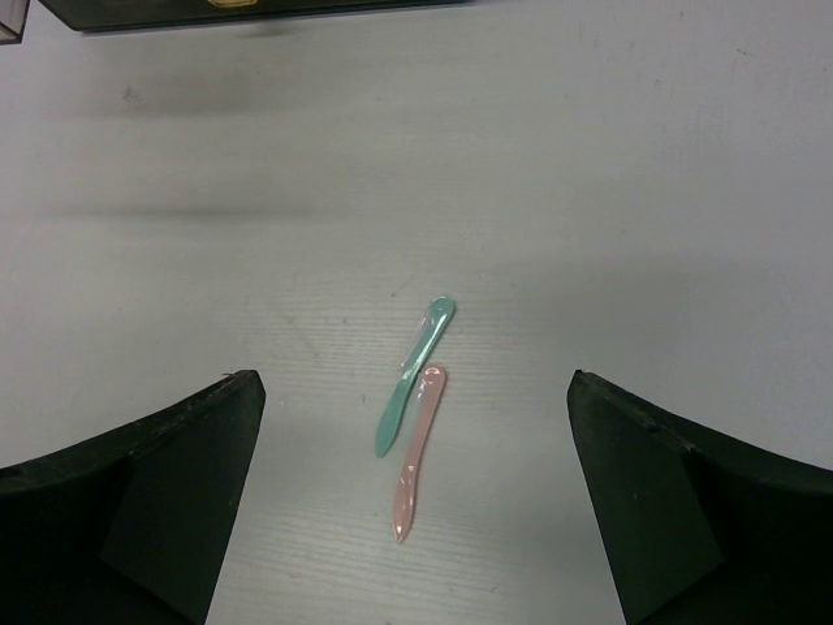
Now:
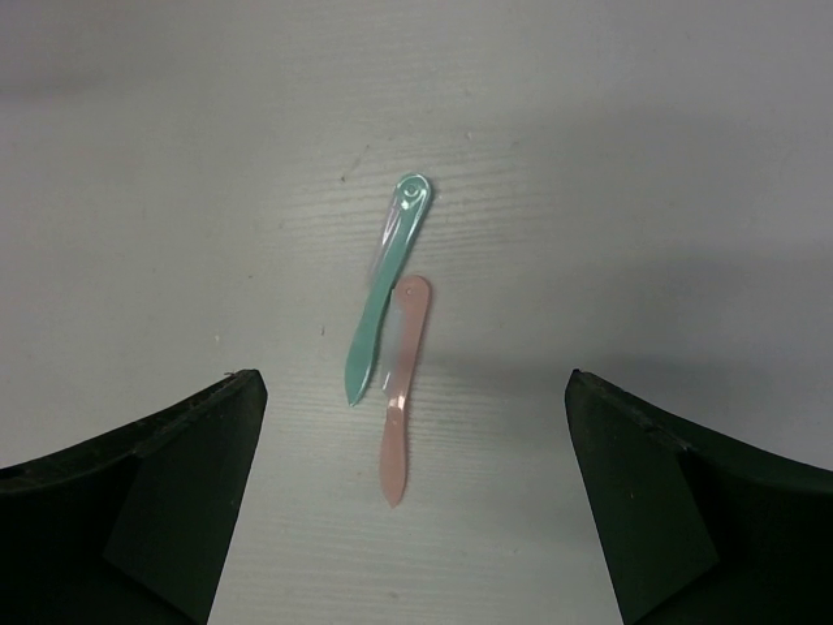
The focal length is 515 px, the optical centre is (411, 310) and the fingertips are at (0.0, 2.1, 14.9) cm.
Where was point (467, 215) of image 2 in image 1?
[477, 328]
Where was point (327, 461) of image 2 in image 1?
[350, 503]
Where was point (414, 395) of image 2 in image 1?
[427, 451]
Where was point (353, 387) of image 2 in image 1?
[381, 443]
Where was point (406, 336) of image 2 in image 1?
[425, 408]
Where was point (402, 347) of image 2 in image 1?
[421, 415]
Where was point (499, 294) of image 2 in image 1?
[495, 384]
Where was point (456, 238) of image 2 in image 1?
[468, 343]
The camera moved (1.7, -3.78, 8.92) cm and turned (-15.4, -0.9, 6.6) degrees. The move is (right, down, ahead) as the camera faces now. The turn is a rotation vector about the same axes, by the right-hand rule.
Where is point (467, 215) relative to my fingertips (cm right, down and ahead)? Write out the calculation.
Same point in image 1: (477, 328)
Lens distortion: small
Corrected for the turn = (477, 328) rotated by (15.4, 0.9, -6.6) degrees = (481, 179)
Parallax in y = 179 - 215 = -36 px
Pixels from centre = 179 - 310 = -131 px
Depth = (focal length * move down - pixels from centre * move ahead) / parallax = (515 * (-3.78) - (-131) * 8.92) / (-36) = (-1946.7 - (-1168.52)) / (-36) = -778.18 / (-36) = 21.6 cm
Right of the camera = (x - centre x) * depth / focal length = (467 - 411) * 21.6 / 515 = 2.3 cm
Down from the camera = (y - centre y) * depth / focal length = (215 - 310) * 21.6 / 515 = -4.0 cm
From the fingertips = (right, down, depth) - fingertips = (2.3, -4.0, 21.6) - (0.0, 2.1, 14.9) = (2.3, -6.1, 6.7) cm
If I closed now, would that point be between the fingertips? no
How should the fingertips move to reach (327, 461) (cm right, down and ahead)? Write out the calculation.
Same point in image 1: (350, 503)
Lens distortion: small
Corrected for the turn = (350, 503) rotated by (15.4, 0.9, -6.6) degrees = (375, 361)
Parallax in y = 361 - 461 = -100 px
Pixels from centre = 361 - 310 = 51 px
Depth = (focal length * move down - pixels from centre * move ahead) / parallax = (515 * (-3.78) - 51 * 8.92) / (-100) = (-1946.7 - 454.92) / (-100) = -2401.62 / (-100) = 24.0 cm
Right of the camera = (x - centre x) * depth / focal length = (327 - 411) * 24.0 / 515 = -3.9 cm
Down from the camera = (y - centre y) * depth / focal length = (461 - 310) * 24.0 / 515 = 7.0 cm
From the fingertips = (right, down, depth) - fingertips = (-3.9, 7.0, 24.0) - (0.0, 2.1, 14.9) = (-3.9, 4.9, 9.1) cm
If I closed now, would that point be between the fingertips? no
